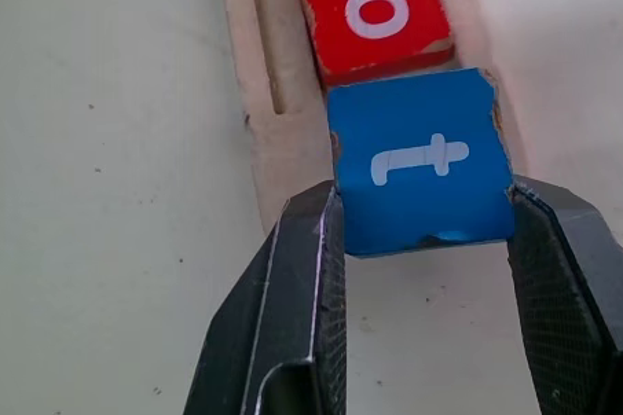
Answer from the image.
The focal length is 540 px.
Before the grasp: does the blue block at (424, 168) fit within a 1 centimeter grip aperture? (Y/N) N
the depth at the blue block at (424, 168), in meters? 0.094 meters
